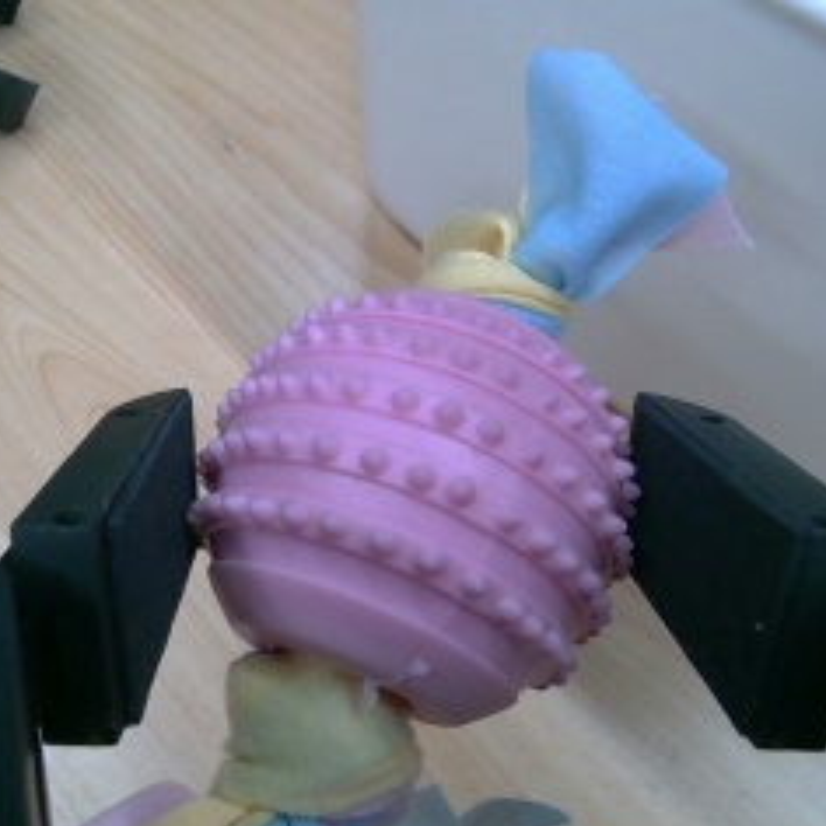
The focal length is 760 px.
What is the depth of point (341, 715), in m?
0.079
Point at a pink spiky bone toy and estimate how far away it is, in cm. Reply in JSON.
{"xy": [407, 516], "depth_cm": 7.7}
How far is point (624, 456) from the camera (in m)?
0.093
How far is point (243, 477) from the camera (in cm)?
8.6
